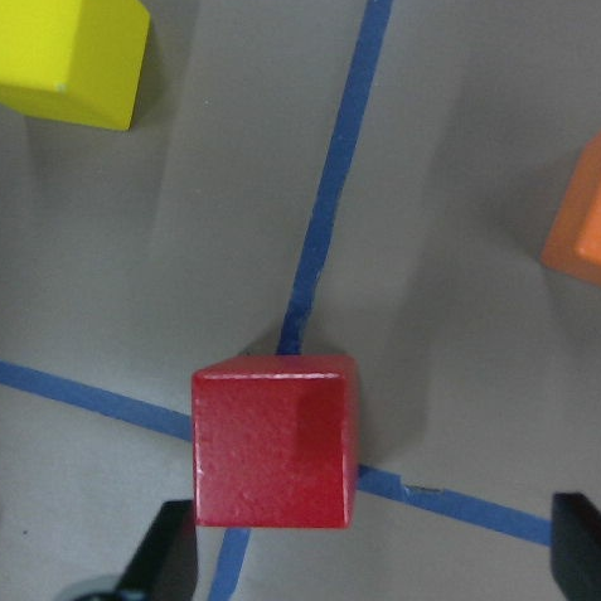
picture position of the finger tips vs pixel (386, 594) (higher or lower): higher
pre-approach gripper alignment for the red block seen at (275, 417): left 2.8cm, then up 1.9cm
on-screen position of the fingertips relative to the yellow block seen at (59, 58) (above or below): below
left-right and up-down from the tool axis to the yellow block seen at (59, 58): left 9.8cm, then up 13.1cm
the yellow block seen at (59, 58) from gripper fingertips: 17.0cm
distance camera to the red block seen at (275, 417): 18.1cm
